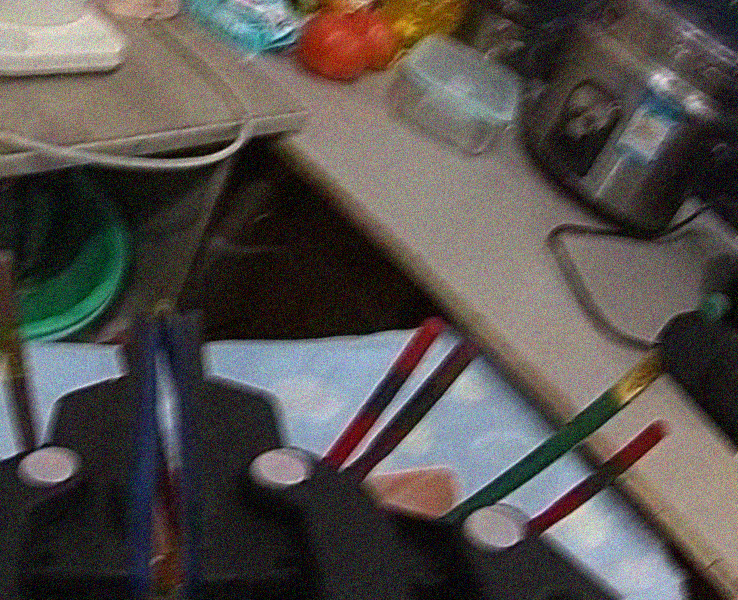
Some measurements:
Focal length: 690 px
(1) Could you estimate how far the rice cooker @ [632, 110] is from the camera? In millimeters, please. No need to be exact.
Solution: Maybe 729 millimeters.
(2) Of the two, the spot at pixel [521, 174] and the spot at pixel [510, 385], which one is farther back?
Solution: I'd go with the spot at pixel [521, 174].
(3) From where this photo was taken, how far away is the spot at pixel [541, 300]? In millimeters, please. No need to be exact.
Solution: The camera is 639 millimeters from the spot at pixel [541, 300].
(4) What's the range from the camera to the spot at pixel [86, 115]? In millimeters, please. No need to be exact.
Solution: 498 millimeters or so.
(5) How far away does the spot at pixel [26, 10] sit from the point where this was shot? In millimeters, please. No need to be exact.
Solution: Somewhere near 492 millimeters.
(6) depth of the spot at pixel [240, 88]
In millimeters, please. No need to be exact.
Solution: About 635 millimeters.
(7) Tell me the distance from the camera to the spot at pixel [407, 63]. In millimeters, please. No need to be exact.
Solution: Roughly 759 millimeters from the viewpoint.
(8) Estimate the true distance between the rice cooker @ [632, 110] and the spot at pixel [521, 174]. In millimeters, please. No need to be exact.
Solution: My estimate is 165 millimeters.
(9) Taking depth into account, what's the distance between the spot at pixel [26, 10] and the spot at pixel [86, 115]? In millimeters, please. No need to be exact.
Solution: They're about 117 millimeters apart.
